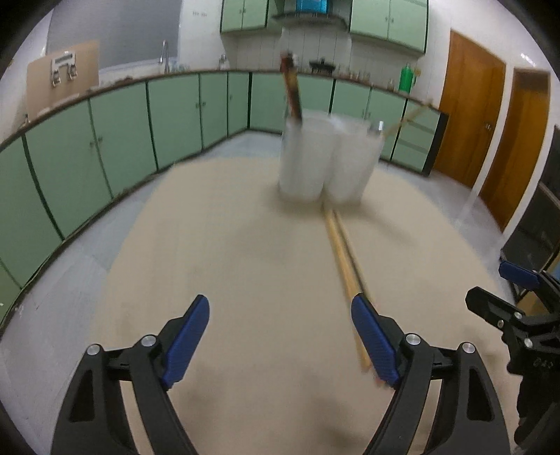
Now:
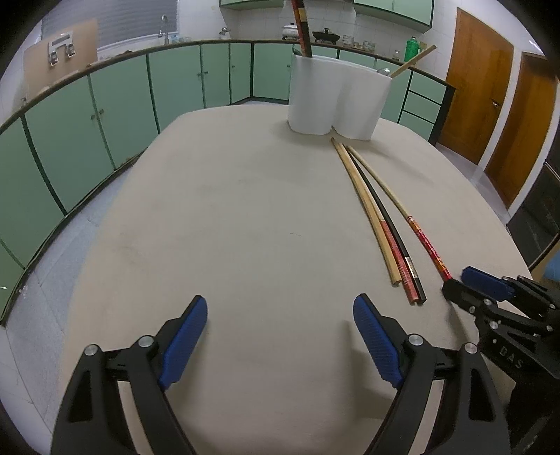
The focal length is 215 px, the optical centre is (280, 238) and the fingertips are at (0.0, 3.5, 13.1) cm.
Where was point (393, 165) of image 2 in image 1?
[379, 232]
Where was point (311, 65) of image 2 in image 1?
[301, 135]
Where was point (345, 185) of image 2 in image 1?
[330, 268]
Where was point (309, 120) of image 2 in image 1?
[299, 186]
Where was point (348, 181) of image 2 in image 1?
[333, 263]
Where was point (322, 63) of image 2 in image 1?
[312, 133]
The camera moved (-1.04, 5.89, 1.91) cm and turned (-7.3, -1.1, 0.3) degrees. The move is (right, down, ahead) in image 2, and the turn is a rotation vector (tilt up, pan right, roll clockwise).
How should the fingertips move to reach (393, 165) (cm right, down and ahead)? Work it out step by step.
Match in image 1: (379, 232)
Lens distortion: too large to triangulate
Estimated depth ~ 26.4 cm
Right of the camera ~ 16.2 cm
Down from the camera ~ -10.4 cm
From the fingertips = (right, down, depth) - fingertips = (16.2, -10.4, 26.4) - (0.0, 3.5, 13.1) = (16.2, -13.9, 13.3) cm
Would the fingertips close on that exact spot? no
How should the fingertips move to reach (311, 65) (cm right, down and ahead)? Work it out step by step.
Match in image 1: (301, 135)
Lens distortion: too large to triangulate
Estimated depth ~ 20.4 cm
Right of the camera ~ 4.0 cm
Down from the camera ~ -21.8 cm
From the fingertips = (right, down, depth) - fingertips = (4.0, -21.8, 20.4) - (0.0, 3.5, 13.1) = (4.0, -25.3, 7.3) cm
Would the fingertips close on that exact spot? no
